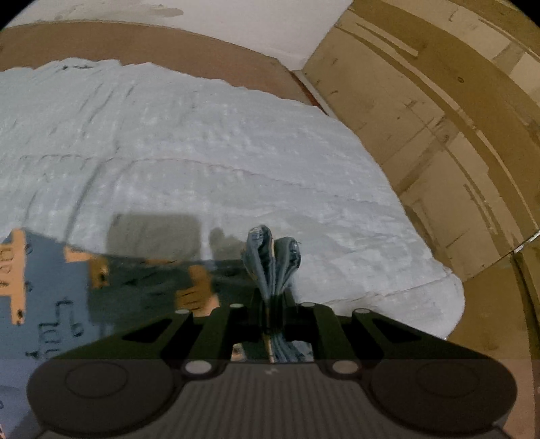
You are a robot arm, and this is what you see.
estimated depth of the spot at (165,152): 11.8 inches.
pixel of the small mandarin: Small mandarin not visible.
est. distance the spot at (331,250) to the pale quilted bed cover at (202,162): 8.6 inches.
